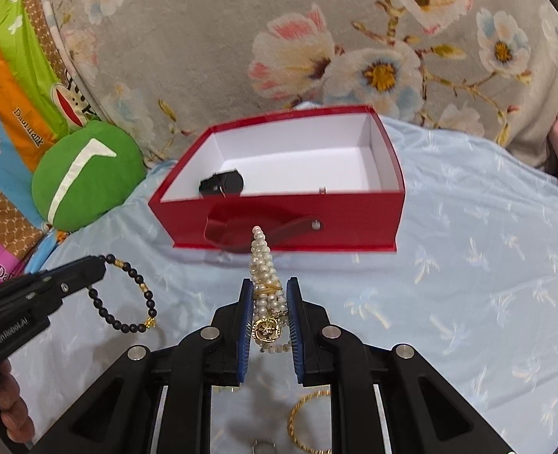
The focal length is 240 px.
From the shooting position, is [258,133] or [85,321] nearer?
[85,321]

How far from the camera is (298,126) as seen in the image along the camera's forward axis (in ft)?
1.392

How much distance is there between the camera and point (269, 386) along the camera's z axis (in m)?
0.180

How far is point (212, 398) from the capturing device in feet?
0.574

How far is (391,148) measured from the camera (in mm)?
267

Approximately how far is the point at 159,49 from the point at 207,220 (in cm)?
40.6

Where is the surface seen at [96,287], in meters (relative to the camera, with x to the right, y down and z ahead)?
(-0.307, 0.102, 0.310)

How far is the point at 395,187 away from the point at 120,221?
1.734 feet

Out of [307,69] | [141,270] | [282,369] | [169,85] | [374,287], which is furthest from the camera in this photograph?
[169,85]

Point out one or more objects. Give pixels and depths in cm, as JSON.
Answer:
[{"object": "box", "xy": [347, 215], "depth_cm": 24.7}]

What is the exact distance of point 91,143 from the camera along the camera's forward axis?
0.479 meters

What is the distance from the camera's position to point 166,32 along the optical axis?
0.325 meters

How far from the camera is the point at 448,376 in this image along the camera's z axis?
0.477ft

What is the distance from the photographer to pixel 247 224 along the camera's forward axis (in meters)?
0.284

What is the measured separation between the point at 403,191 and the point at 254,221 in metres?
0.168

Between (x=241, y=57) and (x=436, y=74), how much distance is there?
0.389 m

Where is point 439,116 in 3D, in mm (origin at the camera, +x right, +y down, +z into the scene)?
(352, -240, 398)

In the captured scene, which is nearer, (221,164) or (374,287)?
(374,287)
